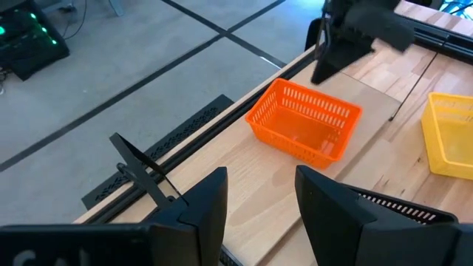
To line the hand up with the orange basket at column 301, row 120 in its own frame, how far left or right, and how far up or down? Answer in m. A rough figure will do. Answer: 0.10 to the right, then 0.07 down
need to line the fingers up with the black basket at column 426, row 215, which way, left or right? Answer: right
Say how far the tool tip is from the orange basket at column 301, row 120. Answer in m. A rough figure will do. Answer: 0.35
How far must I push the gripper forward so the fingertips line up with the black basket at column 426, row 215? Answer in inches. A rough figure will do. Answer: 7
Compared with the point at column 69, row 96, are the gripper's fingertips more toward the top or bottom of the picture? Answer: bottom
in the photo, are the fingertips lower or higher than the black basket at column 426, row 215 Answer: higher
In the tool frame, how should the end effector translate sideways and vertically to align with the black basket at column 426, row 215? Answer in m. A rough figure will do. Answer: 0.26 to the right, then 0.17 down
